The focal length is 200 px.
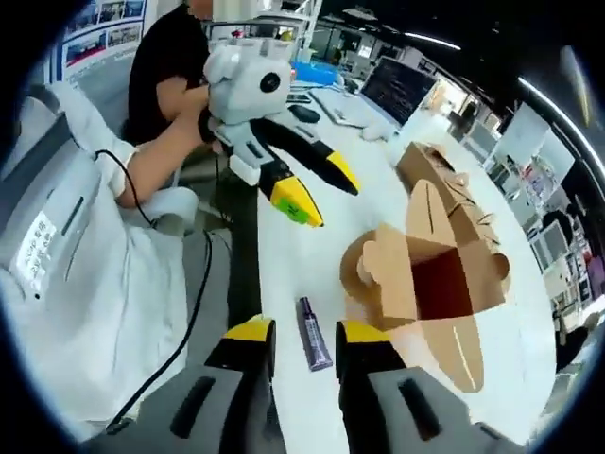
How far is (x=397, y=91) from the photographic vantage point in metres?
0.549

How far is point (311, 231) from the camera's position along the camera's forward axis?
28.2 centimetres

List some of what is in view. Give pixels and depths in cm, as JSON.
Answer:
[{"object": "small purple tube", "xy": [314, 334], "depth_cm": 18.8}, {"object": "dark laptop", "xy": [398, 87], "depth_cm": 54.2}]

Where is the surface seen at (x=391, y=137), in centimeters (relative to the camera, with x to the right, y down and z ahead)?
(28.3, -29.7, 56.2)

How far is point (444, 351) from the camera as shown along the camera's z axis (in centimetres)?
12.4

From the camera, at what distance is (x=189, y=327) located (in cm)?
24.6

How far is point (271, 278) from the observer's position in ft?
0.754

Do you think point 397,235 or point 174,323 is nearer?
point 397,235

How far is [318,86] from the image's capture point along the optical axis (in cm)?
74.4

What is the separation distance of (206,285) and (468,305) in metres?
0.390

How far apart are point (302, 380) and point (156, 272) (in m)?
0.260

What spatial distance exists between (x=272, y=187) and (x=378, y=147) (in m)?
0.443

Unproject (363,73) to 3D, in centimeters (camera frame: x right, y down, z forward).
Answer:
(169.9, -453.5, 435.6)

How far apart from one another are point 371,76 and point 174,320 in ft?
3.411

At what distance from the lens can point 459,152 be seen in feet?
2.566

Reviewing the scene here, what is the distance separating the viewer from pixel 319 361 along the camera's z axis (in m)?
0.176

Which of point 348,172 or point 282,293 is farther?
point 282,293

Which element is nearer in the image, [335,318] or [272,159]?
[272,159]
